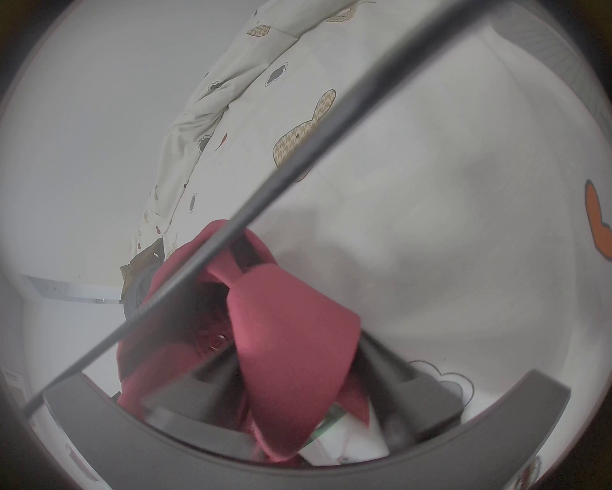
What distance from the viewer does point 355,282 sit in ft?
0.269

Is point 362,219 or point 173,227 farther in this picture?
point 173,227

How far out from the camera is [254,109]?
0.605 ft

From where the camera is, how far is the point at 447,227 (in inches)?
2.28

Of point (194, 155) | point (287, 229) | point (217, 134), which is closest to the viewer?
point (287, 229)

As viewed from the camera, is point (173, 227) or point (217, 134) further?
point (173, 227)

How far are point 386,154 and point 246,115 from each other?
0.745 ft

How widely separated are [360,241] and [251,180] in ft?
0.419

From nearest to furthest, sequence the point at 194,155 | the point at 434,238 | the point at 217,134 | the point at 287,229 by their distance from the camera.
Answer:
the point at 434,238, the point at 287,229, the point at 217,134, the point at 194,155

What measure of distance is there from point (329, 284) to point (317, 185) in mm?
62

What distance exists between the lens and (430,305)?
59 mm

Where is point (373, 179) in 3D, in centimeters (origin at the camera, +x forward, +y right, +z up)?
(8.1, 3.6, 3.5)

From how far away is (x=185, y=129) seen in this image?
0.925 ft

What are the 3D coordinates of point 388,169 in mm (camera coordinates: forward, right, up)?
(76, 43, 39)

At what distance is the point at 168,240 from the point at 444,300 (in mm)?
677

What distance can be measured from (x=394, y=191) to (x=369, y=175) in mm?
17

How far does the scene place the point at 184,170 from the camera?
0.357m

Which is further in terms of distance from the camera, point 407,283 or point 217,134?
point 217,134

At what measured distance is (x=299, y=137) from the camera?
12.1 cm

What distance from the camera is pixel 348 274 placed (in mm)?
85

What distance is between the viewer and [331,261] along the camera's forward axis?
0.092 metres

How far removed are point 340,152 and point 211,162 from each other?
26.7 cm

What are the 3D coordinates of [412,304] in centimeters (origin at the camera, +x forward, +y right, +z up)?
(6.4, 4.8, -2.7)
